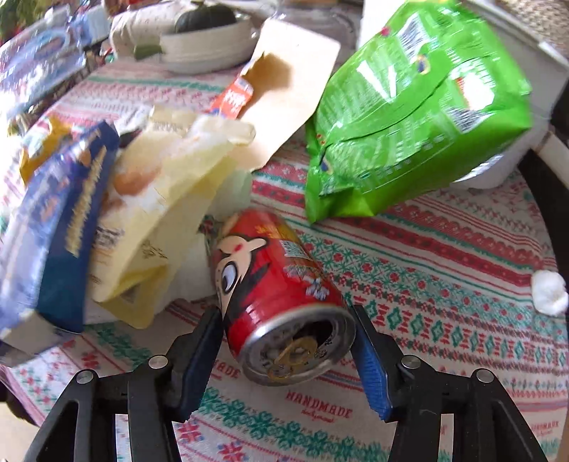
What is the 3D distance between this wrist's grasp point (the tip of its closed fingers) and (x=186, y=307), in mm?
66

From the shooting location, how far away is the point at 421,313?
0.136 meters

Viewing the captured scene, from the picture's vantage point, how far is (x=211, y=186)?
0.450 feet

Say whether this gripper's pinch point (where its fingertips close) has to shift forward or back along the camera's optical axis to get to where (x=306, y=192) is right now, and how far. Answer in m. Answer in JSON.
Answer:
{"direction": "forward", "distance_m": 0.041}

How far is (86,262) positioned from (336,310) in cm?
11.1

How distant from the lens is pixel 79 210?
0.301 feet

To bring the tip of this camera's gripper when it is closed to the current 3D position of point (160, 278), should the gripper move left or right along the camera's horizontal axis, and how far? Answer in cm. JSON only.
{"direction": "left", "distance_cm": 6.4}

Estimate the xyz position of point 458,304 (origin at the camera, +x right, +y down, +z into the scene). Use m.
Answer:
(0.125, 0.048, 0.136)

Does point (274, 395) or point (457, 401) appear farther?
point (274, 395)

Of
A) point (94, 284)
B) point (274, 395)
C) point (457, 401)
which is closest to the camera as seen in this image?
point (457, 401)

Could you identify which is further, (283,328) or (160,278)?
(160,278)

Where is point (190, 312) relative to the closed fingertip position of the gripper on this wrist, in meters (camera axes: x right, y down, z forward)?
(-0.061, 0.012, 0.013)

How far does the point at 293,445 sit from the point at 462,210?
21.6 cm

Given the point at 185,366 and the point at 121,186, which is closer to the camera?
the point at 185,366

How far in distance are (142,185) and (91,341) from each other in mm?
118

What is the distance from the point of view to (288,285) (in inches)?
3.55

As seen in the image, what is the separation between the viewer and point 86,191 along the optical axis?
0.333 feet

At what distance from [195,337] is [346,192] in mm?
115

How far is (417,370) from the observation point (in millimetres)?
63

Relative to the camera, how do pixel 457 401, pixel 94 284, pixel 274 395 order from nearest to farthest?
pixel 457 401, pixel 94 284, pixel 274 395

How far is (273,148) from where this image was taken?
0.645 ft

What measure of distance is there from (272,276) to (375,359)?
50 mm

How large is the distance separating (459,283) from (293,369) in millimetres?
137

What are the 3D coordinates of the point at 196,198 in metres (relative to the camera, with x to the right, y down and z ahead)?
(-0.049, -0.021, 0.128)

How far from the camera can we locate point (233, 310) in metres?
0.092

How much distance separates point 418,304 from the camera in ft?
0.456

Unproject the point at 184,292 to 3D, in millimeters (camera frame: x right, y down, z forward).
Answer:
(-55, 31, 125)
